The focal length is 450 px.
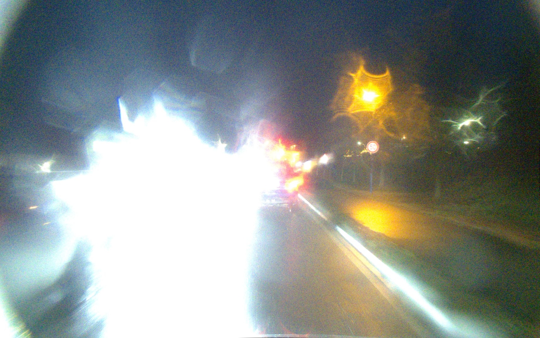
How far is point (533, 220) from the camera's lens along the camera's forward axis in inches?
526

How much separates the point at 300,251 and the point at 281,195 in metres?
5.36

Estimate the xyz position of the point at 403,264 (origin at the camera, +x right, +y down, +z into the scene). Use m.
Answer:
(1.87, 1.36, 6.57)

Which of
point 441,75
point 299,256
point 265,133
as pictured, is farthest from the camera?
point 441,75

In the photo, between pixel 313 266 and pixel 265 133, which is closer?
pixel 313 266

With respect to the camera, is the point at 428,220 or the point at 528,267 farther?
the point at 428,220

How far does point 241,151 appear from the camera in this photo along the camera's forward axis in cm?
1368

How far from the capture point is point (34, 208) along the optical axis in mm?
4283

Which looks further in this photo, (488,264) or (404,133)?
(404,133)

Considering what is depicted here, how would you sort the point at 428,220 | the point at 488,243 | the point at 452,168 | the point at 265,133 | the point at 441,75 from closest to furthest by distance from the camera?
1. the point at 488,243
2. the point at 428,220
3. the point at 265,133
4. the point at 441,75
5. the point at 452,168

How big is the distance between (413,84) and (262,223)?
11413mm

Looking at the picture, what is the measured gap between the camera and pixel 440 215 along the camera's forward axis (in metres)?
13.6

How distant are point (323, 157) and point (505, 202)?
47.2 m

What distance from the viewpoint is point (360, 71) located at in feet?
77.2

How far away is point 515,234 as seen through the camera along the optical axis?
9793 mm

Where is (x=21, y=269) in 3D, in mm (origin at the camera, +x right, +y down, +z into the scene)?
(-2182, 850, 3922)

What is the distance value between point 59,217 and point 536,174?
59.8 ft

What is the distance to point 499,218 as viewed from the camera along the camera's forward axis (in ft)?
44.9

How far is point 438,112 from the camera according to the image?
67.0 ft

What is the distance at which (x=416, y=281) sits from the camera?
574 centimetres

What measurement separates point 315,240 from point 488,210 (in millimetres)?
9591

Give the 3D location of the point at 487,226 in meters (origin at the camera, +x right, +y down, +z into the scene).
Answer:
(5.16, 1.39, 10.99)

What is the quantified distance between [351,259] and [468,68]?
15.8 meters
